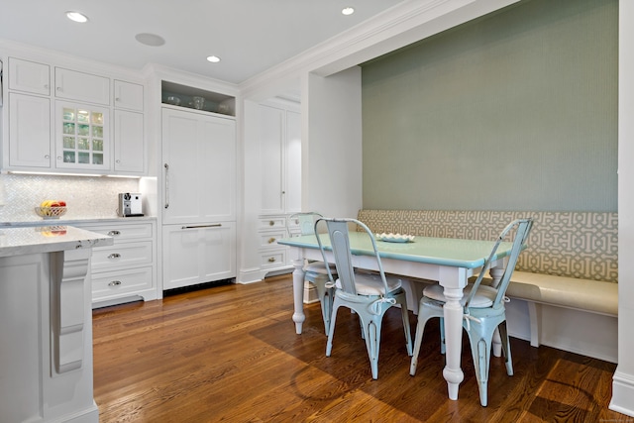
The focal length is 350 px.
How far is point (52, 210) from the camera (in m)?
3.379
